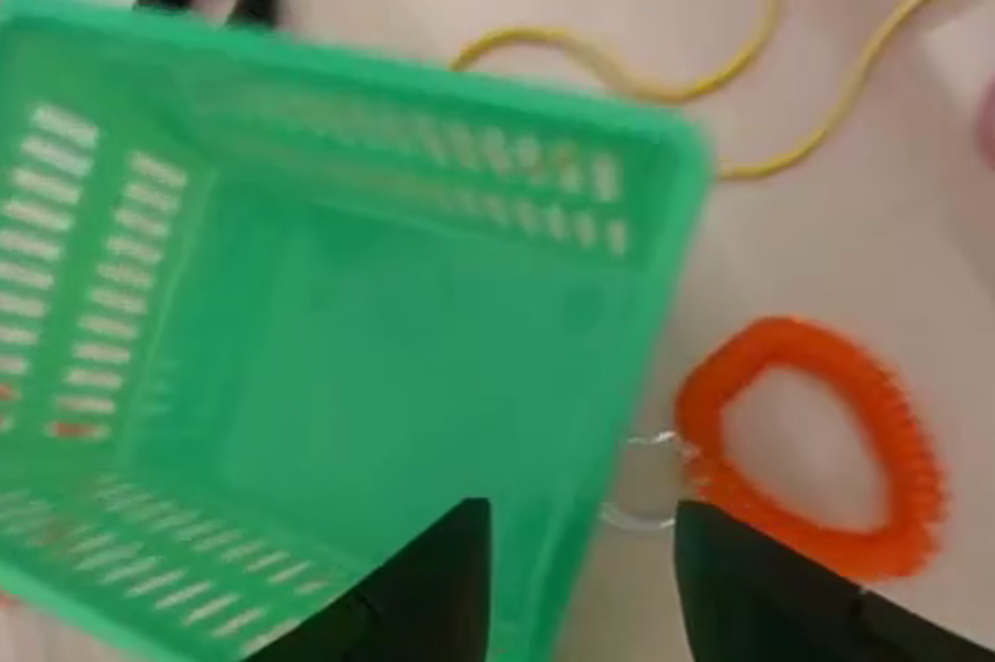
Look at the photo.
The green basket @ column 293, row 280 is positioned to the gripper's left.
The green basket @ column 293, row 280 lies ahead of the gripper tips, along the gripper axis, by 9.2cm.
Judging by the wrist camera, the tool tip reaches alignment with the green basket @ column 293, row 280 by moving up.
